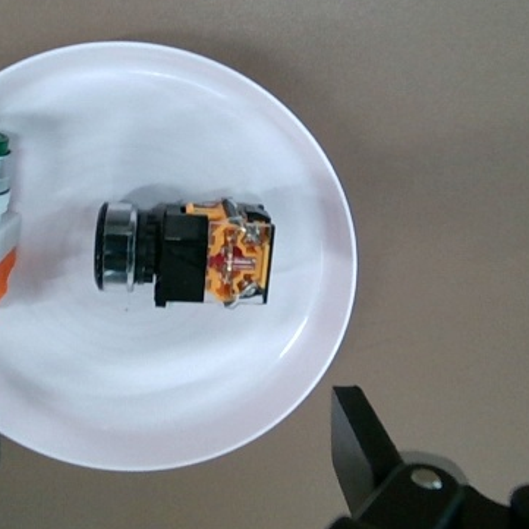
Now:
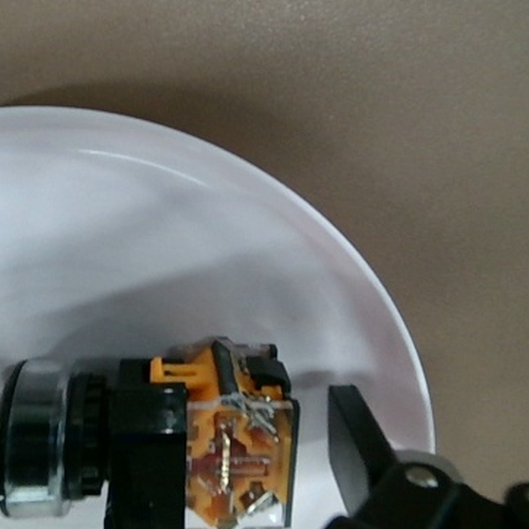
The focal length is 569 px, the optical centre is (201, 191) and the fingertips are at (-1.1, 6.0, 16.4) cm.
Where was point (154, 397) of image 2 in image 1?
[189, 220]
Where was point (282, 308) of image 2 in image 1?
[267, 180]
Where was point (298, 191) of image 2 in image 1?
[286, 105]
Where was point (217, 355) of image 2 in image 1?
[226, 206]
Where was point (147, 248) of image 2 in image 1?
[187, 137]
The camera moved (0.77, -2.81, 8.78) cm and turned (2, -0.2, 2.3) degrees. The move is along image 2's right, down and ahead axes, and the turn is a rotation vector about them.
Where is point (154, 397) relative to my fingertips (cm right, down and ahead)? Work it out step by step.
Match in image 1: (189, 220)
Lens distortion: small
Corrected for the turn = (189, 220) rotated by (-2, 0.2, -2.3) degrees = (193, 240)
Shift in y = 240 - 397 = -157 px
Pixels from centre = 240 - 191 = 49 px
Depth = (focal length * move down - pixels from centre * move ahead) / shift = (569 * (-2.81) - 49 * 8.78) / (-157) = (-1598.89 - 430.22) / (-157) = -2029.11 / (-157) = 12.9 cm
Right of the camera = (x - centre x) * depth / focal length = (154 - 201) * 12.9 / 569 = -1.1 cm
Down from the camera = (y - centre y) * depth / focal length = (397 - 191) * 12.9 / 569 = 4.7 cm
Offset = (right, down, depth) - fingertips = (-1.1, 4.7, 12.9) - (-1.1, 6.0, 16.4) = (0.0, -1.3, -3.5) cm
Between the fingers? maybe
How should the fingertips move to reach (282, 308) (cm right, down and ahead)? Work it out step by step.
Match in image 1: (267, 180)
Lens distortion: small
Corrected for the turn = (267, 180) rotated by (-2, 0.2, -2.3) degrees = (269, 197)
Shift in y = 197 - 308 = -111 px
Pixels from centre = 197 - 191 = 6 px
Depth = (focal length * move down - pixels from centre * move ahead) / shift = (569 * (-2.81) - 6 * 8.78) / (-111) = (-1598.89 - 52.68) / (-111) = -1651.57 / (-111) = 14.9 cm
Right of the camera = (x - centre x) * depth / focal length = (282 - 201) * 14.9 / 569 = 2.1 cm
Down from the camera = (y - centre y) * depth / focal length = (308 - 191) * 14.9 / 569 = 3.1 cm
Offset = (right, down, depth) - fingertips = (2.1, 3.1, 14.9) - (-1.1, 6.0, 16.4) = (3.2, -2.9, -1.5) cm
Between the fingers? no
